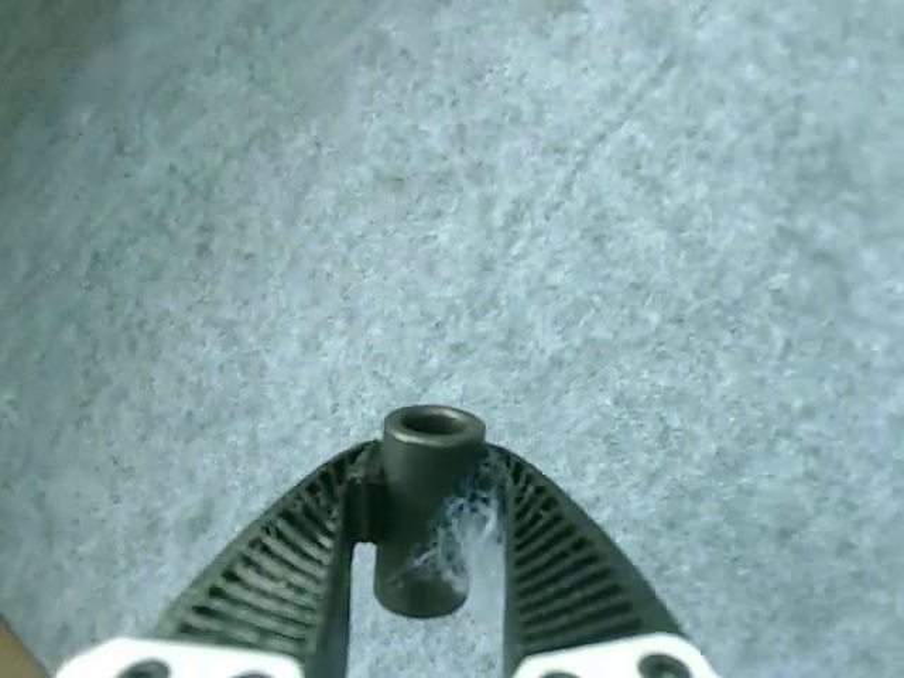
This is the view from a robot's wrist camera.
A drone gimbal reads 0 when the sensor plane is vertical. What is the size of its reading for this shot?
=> 67°.
